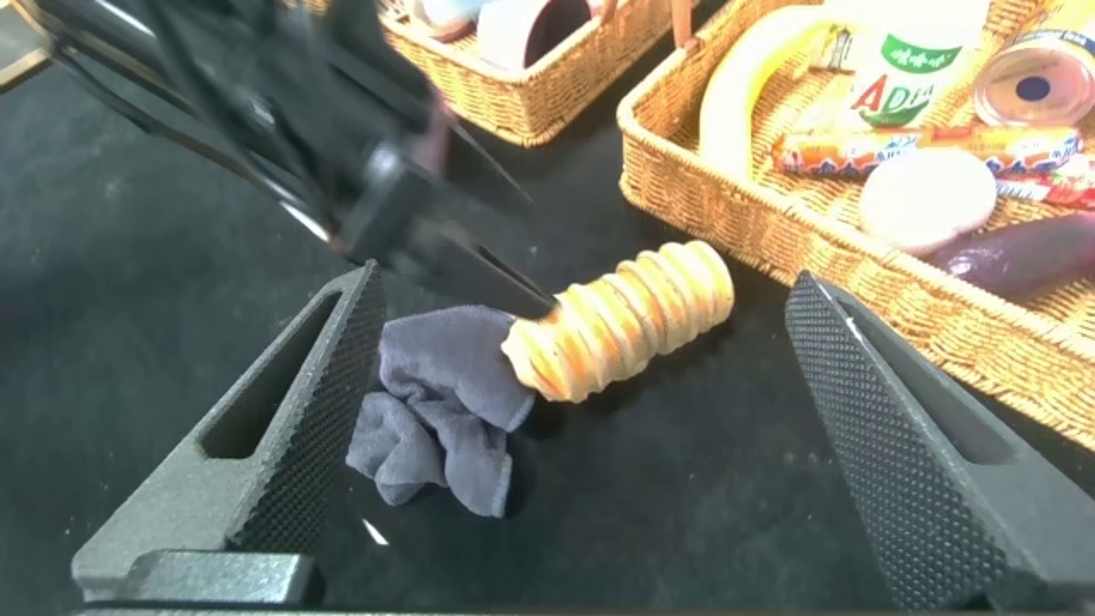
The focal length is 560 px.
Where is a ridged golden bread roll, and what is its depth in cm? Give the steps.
Location: (620, 320)
Edge pixels: (515, 374), (726, 268)
Size in the image = sqrt((726 - 515)**2 + (374 - 268)**2) = 236 px
Actual size ~ 13.7 cm
Depth = focal length * actual size / size in the image = 560 * 13.7 / 236 = 32.5 cm
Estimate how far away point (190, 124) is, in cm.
20.6
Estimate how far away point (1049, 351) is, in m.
0.258
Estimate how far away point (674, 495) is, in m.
0.299
